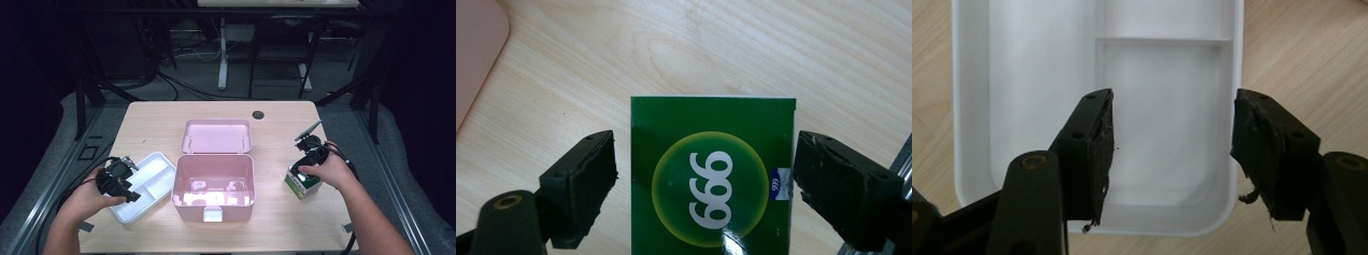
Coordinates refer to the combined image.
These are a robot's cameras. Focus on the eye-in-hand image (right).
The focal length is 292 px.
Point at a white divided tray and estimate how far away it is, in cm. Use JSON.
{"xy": [1094, 58], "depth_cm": 18.5}
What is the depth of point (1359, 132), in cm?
18.3
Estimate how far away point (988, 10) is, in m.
0.184
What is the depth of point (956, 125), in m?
0.163
